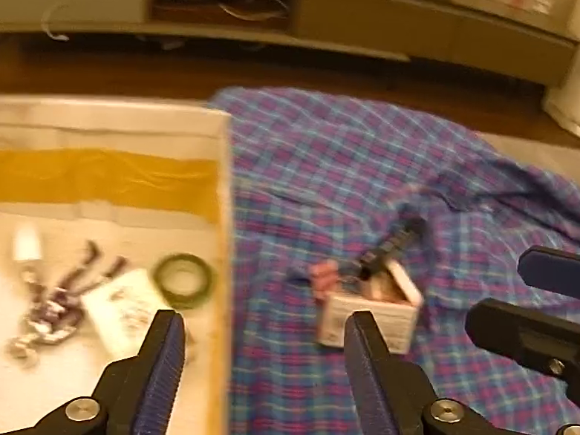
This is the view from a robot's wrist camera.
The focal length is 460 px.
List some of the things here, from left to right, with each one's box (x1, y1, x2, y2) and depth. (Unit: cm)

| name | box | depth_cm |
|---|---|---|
| keychain | [5, 241, 127, 367] | 29.9 |
| green tape roll | [151, 253, 215, 310] | 35.6 |
| small white box | [318, 259, 423, 355] | 31.9 |

